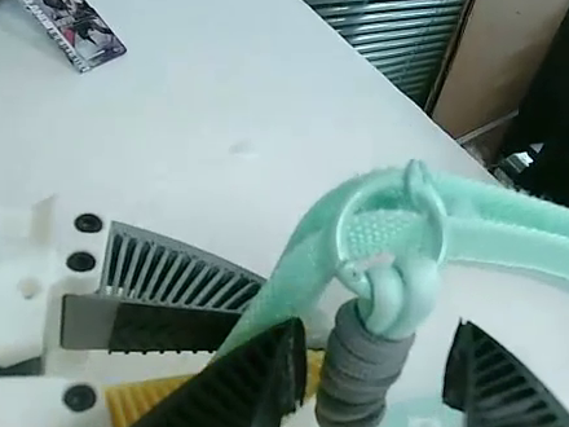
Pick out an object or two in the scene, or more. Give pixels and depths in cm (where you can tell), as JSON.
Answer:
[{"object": "mint ring", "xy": [389, 223]}, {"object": "lanyard", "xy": [369, 237], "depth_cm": 11.8}]

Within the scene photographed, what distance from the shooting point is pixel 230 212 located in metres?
0.413

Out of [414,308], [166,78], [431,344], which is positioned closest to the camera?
[414,308]

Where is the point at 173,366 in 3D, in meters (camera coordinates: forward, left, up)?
(0.322, 0.060, -0.083)

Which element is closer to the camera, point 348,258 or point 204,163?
point 348,258

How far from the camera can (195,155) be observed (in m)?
0.445

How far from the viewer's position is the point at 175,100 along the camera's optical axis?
19.12 inches

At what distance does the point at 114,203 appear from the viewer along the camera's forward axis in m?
0.391

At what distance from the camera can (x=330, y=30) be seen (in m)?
0.637

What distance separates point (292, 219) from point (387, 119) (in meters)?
0.176

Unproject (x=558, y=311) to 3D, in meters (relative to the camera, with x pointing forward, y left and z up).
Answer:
(0.422, -0.207, -0.074)

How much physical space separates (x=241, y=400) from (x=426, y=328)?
30.0 centimetres

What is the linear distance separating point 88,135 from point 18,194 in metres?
0.073

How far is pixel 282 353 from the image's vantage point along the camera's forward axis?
11.8cm

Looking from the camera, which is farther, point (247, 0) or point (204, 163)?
point (247, 0)

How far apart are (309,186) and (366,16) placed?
2.427ft

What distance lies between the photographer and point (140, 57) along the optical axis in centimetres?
51.5

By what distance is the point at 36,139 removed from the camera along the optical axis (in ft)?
1.367
